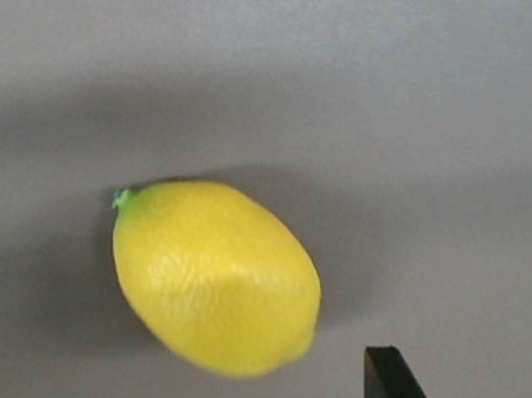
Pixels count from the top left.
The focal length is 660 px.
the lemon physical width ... 7.6 cm
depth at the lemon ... 23.8 cm
